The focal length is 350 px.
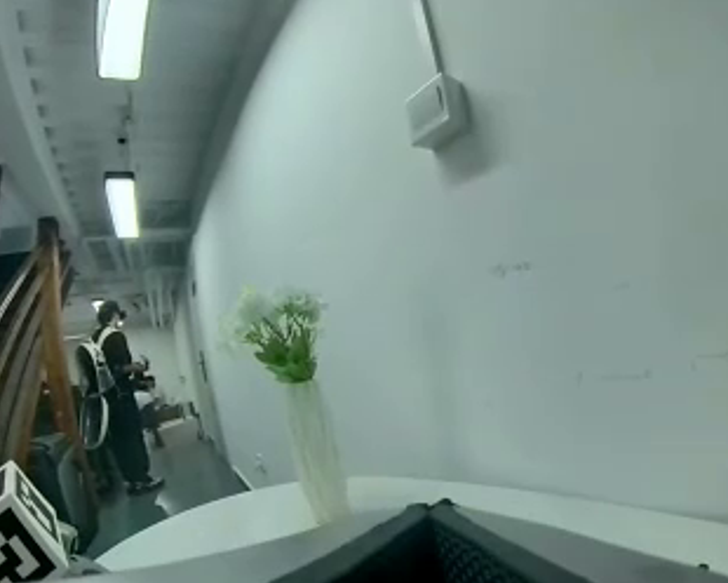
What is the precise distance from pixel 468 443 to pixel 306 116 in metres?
0.987

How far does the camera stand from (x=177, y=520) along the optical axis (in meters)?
0.554

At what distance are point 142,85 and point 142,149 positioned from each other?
0.835 metres

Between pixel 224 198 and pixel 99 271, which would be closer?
pixel 224 198

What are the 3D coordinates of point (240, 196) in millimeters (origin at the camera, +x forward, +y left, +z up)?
(1767, 614, 474)

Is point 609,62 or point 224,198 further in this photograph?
point 224,198

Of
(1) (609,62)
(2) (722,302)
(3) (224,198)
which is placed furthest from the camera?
(3) (224,198)

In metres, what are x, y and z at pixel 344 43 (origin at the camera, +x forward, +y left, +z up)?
(0.840, 0.069, 0.631)

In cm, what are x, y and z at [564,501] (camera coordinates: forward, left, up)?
(36.6, -25.7, -27.4)

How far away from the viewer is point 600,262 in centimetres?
35.4

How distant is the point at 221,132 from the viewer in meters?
2.240

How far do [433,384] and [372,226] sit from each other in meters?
0.353

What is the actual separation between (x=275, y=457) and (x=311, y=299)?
1.531 metres

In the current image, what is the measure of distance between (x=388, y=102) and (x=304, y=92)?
0.490m

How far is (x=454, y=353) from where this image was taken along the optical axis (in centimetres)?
56.4

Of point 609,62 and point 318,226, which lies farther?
point 318,226

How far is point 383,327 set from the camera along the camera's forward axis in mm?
741

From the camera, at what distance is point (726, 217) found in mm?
234

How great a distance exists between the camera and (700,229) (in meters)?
0.257

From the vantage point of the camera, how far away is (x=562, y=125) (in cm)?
38.5

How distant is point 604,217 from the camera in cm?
34.7

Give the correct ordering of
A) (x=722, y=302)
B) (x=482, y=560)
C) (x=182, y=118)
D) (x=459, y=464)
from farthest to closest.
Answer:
(x=182, y=118) > (x=459, y=464) > (x=722, y=302) > (x=482, y=560)

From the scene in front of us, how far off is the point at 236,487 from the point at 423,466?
9.680 ft
